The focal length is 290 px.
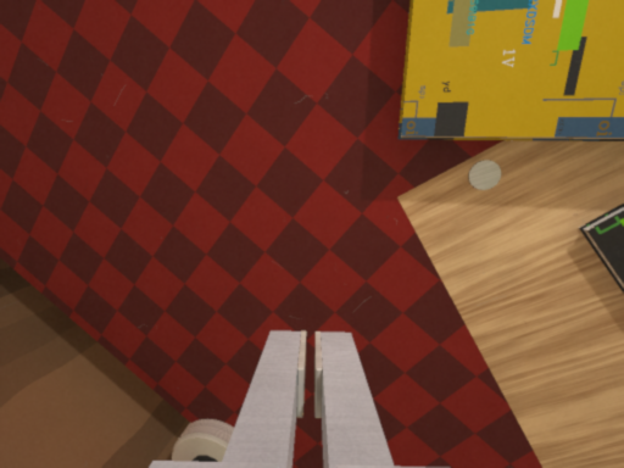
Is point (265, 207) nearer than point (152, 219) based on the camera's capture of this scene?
Yes

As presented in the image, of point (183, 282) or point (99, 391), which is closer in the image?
point (183, 282)

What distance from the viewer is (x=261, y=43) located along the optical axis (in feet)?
0.726

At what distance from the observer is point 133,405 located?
1.187ft

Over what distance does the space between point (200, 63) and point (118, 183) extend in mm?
134

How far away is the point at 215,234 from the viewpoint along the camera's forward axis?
26.6 centimetres

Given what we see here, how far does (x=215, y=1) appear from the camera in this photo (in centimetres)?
22.1

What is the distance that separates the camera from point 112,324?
0.315 m

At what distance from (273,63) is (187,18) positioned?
79mm

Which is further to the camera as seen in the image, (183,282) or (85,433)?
(85,433)

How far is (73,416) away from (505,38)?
50.8cm

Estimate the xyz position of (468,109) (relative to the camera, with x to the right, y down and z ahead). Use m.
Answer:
(0.098, -0.078, 0.181)

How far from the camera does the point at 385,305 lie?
0.816 feet

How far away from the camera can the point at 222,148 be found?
246 millimetres

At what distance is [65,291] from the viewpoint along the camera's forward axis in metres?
0.318

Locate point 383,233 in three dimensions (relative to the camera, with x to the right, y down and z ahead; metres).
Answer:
(0.058, 0.000, 0.235)

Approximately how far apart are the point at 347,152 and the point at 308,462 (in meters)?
0.313
